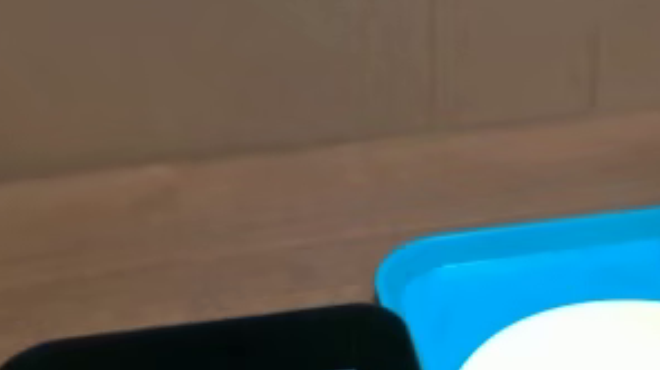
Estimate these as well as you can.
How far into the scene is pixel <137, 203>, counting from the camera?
Looks like 55.3 cm.
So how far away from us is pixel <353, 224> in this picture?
I'd estimate 50.0 cm.
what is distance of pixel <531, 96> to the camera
Roughly 63.5 cm from the viewpoint.
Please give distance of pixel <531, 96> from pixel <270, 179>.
Straight line: 24.2 cm.
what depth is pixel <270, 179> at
Pixel <270, 179> sits about 57.3 cm away.
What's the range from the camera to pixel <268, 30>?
Approximately 58.4 cm.
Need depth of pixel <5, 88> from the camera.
Somewhere near 57.9 cm.
